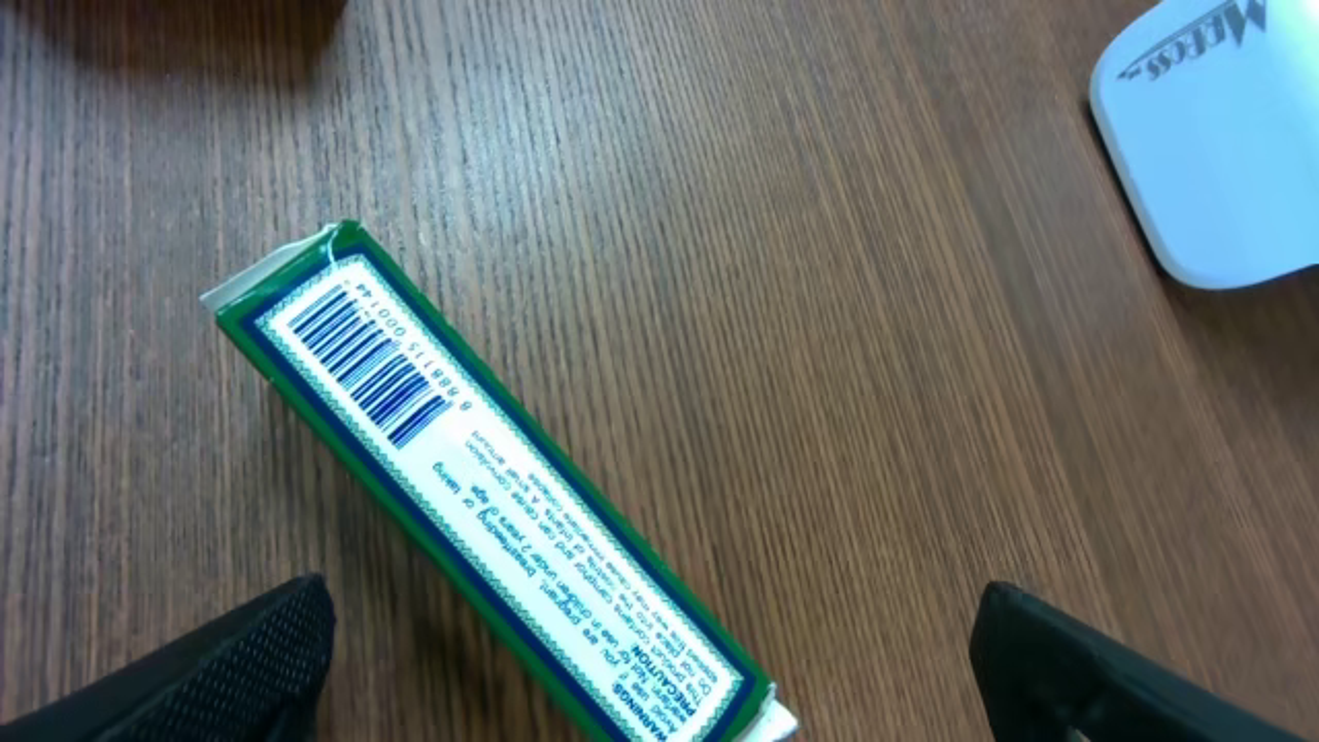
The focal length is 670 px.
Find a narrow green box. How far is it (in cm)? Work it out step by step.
Position in the image: (611, 631)
Edge pixels: (440, 565), (563, 455)
Size in pixels = sqrt((563 - 440)**2 + (565 - 455)**2) = 165 px
True size ~ 2.2 cm
Distance from the camera = focal length * true size / size in pixels = 670 * 2.2 / 165 = 8.9 cm
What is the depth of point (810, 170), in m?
0.176
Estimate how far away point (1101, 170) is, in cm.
21.5
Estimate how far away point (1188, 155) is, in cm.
19.5
